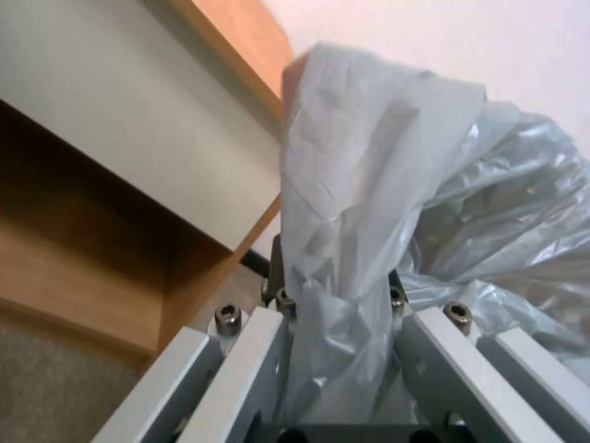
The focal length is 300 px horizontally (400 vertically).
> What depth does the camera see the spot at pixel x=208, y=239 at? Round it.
The spot at pixel x=208, y=239 sits about 50 centimeters away.
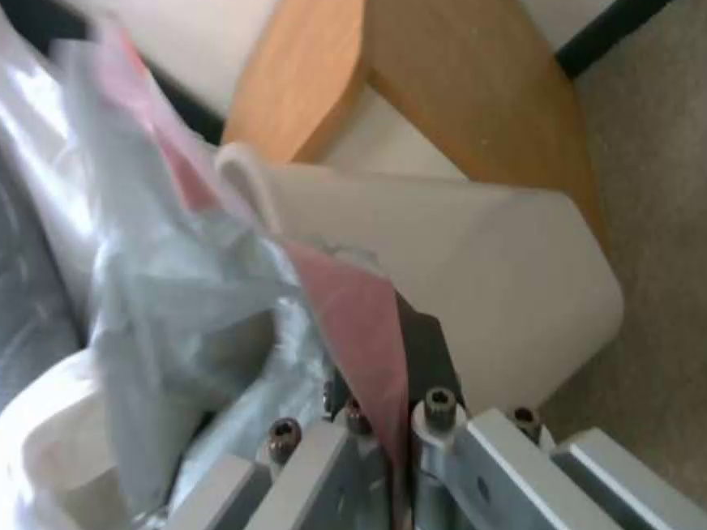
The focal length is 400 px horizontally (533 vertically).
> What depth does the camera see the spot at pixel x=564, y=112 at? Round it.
The spot at pixel x=564, y=112 sits about 59 centimeters away.
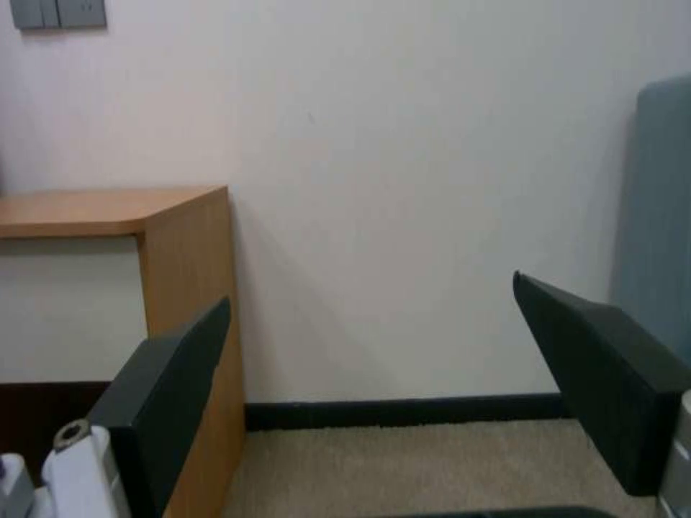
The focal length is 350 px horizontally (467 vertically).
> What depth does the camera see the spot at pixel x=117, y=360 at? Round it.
The spot at pixel x=117, y=360 sits about 46 centimeters away.
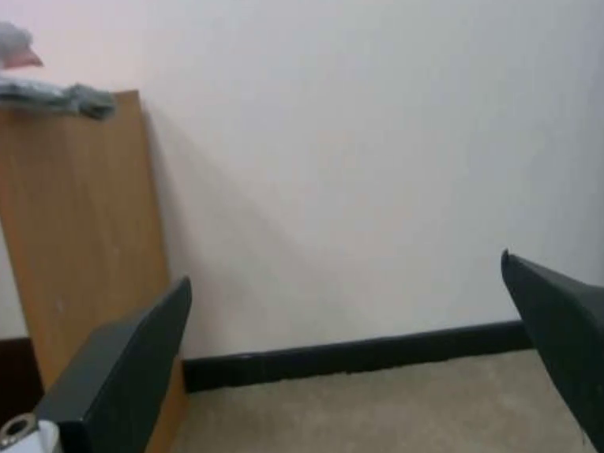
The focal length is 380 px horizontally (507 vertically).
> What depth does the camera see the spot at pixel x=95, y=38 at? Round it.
The spot at pixel x=95, y=38 sits about 63 centimeters away.
